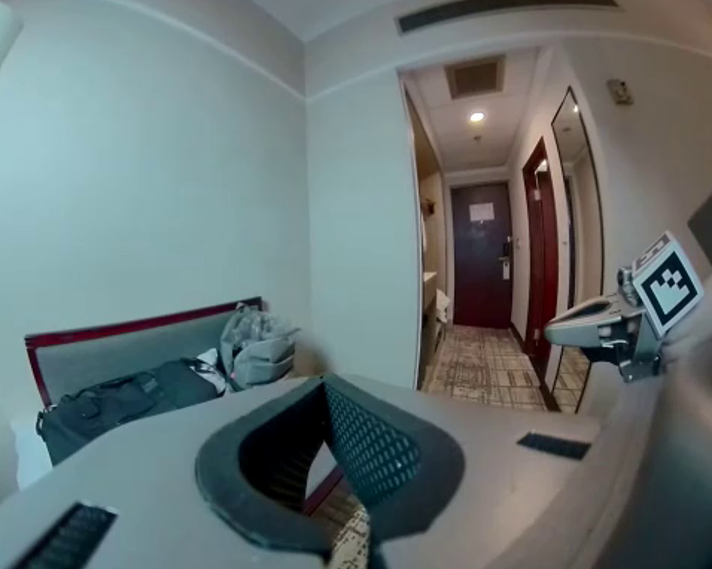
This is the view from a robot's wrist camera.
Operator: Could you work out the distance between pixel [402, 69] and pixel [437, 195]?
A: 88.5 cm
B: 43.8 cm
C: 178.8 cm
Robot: C
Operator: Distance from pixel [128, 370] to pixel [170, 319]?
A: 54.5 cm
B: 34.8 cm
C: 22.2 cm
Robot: C
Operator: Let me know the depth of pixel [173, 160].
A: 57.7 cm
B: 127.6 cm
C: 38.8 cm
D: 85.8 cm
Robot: A
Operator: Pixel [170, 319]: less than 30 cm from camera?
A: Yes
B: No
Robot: B
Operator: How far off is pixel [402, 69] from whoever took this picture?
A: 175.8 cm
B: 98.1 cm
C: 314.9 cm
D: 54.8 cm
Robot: B
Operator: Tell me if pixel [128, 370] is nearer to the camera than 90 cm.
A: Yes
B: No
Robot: A
